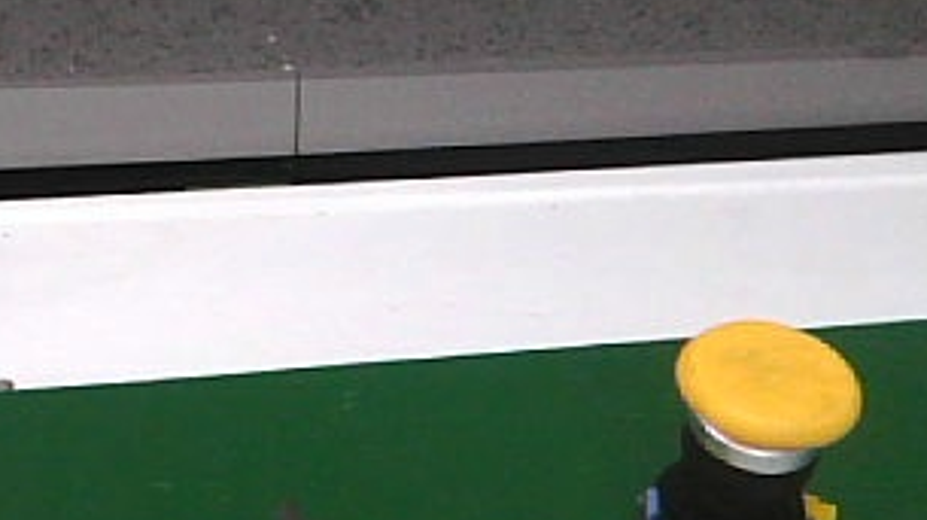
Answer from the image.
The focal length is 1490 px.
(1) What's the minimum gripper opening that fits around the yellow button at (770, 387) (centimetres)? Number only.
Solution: 3.7
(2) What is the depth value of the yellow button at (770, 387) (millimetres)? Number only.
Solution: 319
